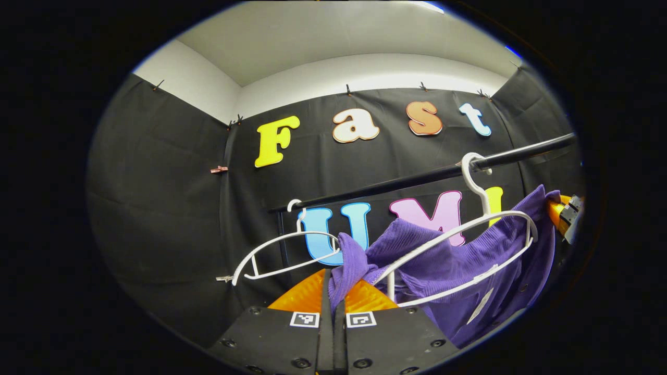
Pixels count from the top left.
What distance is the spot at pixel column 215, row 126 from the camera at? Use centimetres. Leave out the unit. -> 85.3
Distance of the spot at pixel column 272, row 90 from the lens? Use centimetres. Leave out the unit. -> 146.2
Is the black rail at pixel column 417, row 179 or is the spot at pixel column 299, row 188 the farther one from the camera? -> spot at pixel column 299, row 188
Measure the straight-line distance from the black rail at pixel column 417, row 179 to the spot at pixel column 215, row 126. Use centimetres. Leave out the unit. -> 122.5
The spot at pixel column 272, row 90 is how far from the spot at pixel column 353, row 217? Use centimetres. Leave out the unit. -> 176.4
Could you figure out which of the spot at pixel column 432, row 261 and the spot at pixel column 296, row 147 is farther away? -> spot at pixel column 296, row 147
